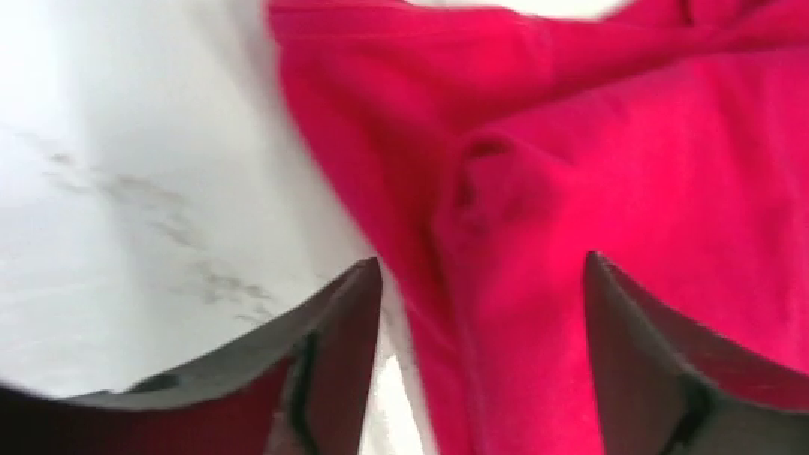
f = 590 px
What distance separates the cloth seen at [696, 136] from the camera, in centimeters? 21.0 centimeters
Where does the cloth sit laterally compared with the fingertips, in centimeters? 7.7 centimeters right
